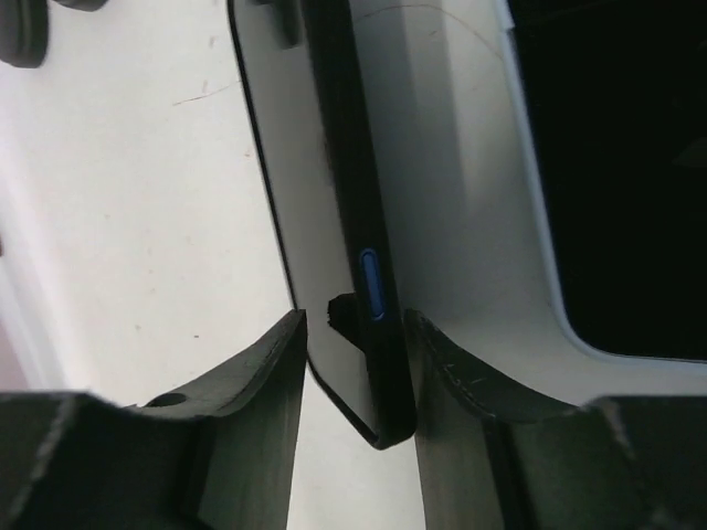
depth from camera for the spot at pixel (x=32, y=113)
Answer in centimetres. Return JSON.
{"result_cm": 33.9}
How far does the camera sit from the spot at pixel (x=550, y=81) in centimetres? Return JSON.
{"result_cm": 9.5}
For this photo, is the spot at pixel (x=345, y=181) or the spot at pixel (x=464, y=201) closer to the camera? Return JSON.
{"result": "spot at pixel (x=345, y=181)"}
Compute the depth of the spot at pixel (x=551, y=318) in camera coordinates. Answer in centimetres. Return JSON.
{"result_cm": 12.1}
